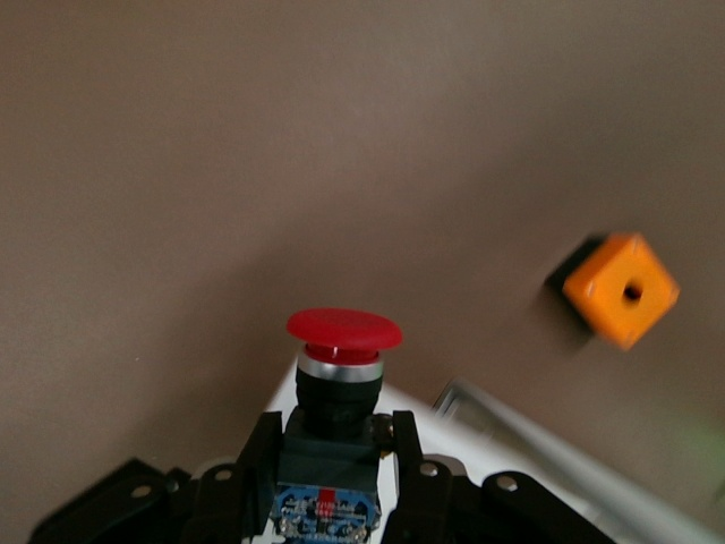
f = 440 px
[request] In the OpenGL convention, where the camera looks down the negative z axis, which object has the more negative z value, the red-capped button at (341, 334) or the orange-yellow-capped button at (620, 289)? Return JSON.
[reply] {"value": "the orange-yellow-capped button"}
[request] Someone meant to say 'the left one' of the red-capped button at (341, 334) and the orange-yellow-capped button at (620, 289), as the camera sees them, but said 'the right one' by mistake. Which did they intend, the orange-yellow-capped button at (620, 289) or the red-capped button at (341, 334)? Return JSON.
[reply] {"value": "the red-capped button"}
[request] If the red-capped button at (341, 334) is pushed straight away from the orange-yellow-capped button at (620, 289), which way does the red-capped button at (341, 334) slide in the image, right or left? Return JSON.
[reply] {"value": "left"}
